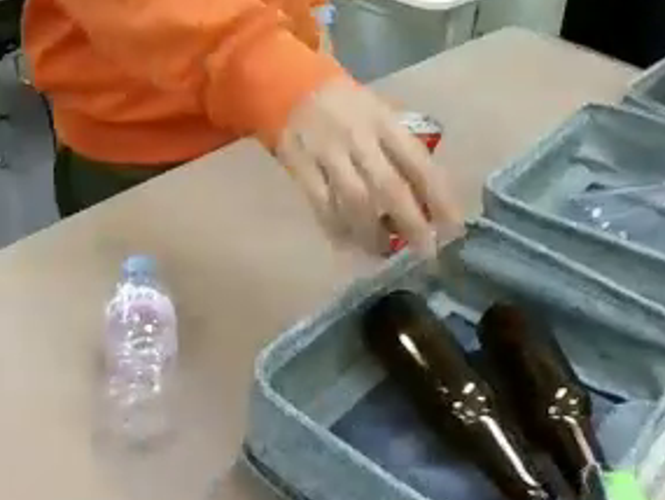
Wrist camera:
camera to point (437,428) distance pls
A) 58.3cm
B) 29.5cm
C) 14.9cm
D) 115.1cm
A
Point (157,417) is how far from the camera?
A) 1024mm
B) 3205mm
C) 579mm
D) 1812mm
C
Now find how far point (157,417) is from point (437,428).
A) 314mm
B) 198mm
B
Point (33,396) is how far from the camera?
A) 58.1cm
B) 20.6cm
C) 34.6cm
A
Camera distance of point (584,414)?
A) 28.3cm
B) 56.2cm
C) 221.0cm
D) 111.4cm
B
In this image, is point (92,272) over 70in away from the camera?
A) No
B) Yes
A
